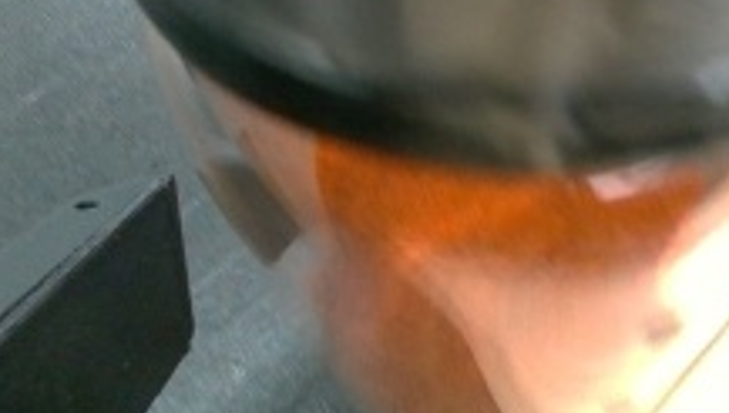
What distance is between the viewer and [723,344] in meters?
0.329

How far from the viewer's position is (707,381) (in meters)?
0.323

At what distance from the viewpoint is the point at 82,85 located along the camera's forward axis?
43.1cm

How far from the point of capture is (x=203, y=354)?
35.6cm

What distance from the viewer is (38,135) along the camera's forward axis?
1.365 feet
